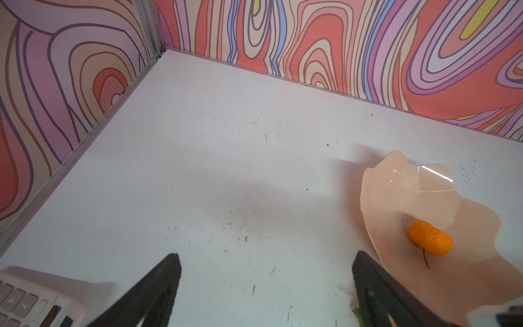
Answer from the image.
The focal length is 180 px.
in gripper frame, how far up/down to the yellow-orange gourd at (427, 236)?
Down 14.5cm.

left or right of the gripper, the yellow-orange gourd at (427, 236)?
Right.

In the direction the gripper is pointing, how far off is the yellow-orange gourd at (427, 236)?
Around 14.6cm.

